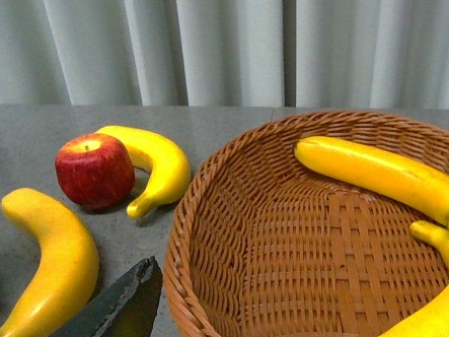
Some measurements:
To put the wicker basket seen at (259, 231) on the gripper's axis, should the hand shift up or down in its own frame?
It's down in the gripper's frame.
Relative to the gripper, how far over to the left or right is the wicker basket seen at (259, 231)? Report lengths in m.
Something like 0.025 metres left.
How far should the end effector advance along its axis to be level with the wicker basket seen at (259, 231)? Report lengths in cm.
19.4 centimetres more.
